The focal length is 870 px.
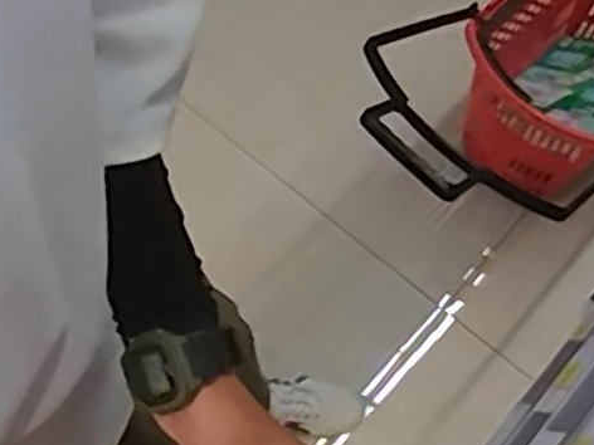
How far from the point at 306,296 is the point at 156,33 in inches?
46.00

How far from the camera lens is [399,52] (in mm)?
1386

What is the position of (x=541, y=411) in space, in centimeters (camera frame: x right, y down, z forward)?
(30.9, 24.0, 113.2)

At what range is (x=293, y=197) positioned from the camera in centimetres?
164.3

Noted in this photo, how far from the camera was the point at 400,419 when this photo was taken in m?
1.507

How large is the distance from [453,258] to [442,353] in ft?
1.079

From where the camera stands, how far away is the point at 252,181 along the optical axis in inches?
65.26

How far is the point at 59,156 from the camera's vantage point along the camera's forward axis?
0.369 metres

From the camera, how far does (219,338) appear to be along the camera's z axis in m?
0.459

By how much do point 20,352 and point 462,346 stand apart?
1.236 m

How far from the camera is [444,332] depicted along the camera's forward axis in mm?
1522

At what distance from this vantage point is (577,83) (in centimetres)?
158.0

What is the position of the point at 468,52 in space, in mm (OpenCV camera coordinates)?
(262, -262, 1353)

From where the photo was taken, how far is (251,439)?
1.476ft

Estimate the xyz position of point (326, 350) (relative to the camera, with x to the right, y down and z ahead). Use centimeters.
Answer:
(5.1, 23.0, 157.6)
